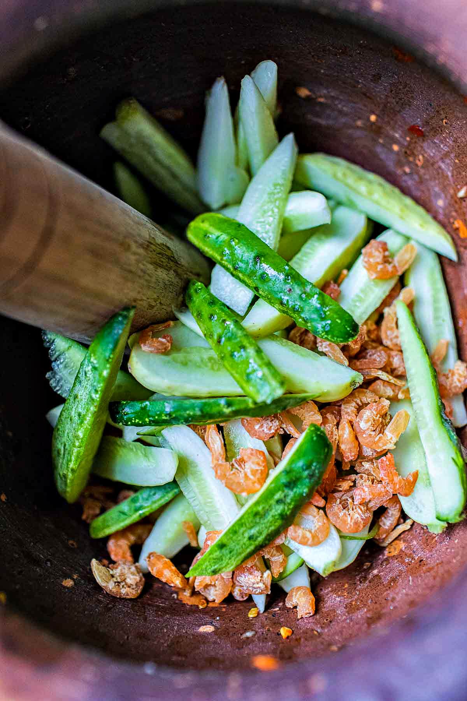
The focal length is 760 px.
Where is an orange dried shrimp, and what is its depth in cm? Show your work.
Location: (347, 512)
Edge pixels: (327, 499), (367, 525)
Span in the image = sqrt((367 - 327)^2 + (525 - 499)^2) = 48 px
True span: about 1.5 cm
Depth = focal length * true span / span in the image = 760 * 1.5 / 48 = 23.8 cm
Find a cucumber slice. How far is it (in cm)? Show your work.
Location: (214, 378)
Edge pixels: (128, 364), (361, 376)
Span in the image = sqrt((361 - 128)^2 + (376 - 364)^2) = 233 px
True span: about 7.4 cm
Depth = focal length * true span / span in the image = 760 * 7.4 / 233 = 24.1 cm
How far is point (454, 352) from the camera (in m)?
0.27
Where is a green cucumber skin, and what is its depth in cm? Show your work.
Location: (198, 409)
Edge pixels: (111, 415), (314, 397)
Span in the image = sqrt((314 - 111)^2 + (415 - 397)^2) = 204 px
True span: about 6.2 cm
Depth = focal length * true span / span in the image = 760 * 6.2 / 204 = 23.1 cm
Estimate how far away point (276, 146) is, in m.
0.28
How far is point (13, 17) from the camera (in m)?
0.23
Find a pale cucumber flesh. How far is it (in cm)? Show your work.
Location: (317, 264)
Edge pixels: (251, 334), (363, 215)
Span in the image = sqrt((363 - 251)^2 + (334 - 215)^2) = 163 px
True span: about 5.7 cm
Depth = focal length * true span / span in the image = 760 * 5.7 / 163 = 26.6 cm
